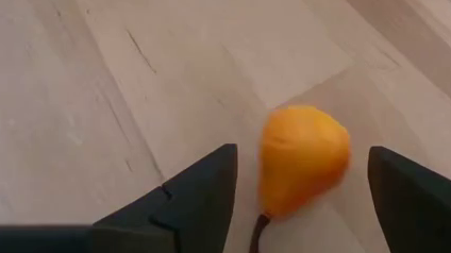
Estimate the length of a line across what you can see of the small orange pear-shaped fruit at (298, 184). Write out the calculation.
Actual span ~ 2.3 cm
Edges: (260, 180), (331, 188)
Span in pixels = sqrt((331 - 260)**2 + (188 - 180)**2) = 71 px
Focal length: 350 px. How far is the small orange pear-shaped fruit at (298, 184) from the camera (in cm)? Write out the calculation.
Distance = focal length * actual span / span in pixels = 350 * 2.3 / 71 = 11.3 cm
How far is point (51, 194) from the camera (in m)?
0.12
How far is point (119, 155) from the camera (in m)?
0.12
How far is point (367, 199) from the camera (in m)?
0.13
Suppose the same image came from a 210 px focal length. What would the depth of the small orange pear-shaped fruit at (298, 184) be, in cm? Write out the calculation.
Distance = focal length * actual span / span in pixels = 210 * 2.3 / 71 = 6.8 cm
